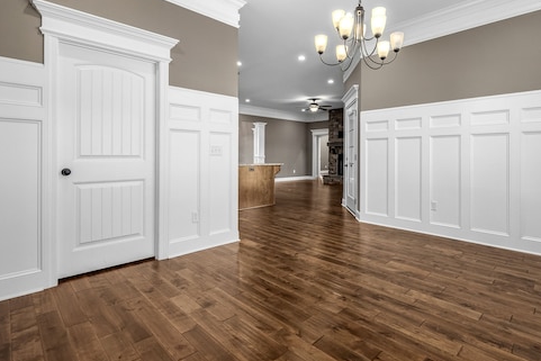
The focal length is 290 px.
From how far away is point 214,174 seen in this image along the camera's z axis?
353 centimetres

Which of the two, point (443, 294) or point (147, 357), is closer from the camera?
point (147, 357)

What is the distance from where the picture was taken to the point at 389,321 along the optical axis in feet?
6.27

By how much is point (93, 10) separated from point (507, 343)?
3.93m

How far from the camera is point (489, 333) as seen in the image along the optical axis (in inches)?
68.4

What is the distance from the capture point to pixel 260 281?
2.58 metres

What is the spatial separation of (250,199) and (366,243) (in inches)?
126

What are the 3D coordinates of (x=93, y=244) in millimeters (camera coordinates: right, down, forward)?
(-1583, 565, 2865)

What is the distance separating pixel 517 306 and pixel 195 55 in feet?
12.1

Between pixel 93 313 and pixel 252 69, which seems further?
pixel 252 69

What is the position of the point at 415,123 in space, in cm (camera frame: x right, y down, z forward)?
(207, -82, 392)

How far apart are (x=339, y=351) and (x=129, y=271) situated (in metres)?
2.07

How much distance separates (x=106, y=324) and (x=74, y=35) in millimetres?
2266

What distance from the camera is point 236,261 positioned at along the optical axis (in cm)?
308

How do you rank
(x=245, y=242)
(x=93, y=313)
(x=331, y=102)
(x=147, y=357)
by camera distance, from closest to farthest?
(x=147, y=357) → (x=93, y=313) → (x=245, y=242) → (x=331, y=102)

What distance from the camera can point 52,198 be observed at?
2.57m

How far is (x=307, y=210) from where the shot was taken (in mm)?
5840

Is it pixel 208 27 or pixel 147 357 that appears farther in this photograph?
pixel 208 27

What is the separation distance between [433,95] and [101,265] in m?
4.30

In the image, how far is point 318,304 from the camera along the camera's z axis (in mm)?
2159

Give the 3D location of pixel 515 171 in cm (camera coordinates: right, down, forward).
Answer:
(282, -11, 310)

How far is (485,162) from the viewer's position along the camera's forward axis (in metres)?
3.34

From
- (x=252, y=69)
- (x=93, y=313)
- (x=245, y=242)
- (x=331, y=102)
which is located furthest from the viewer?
(x=331, y=102)
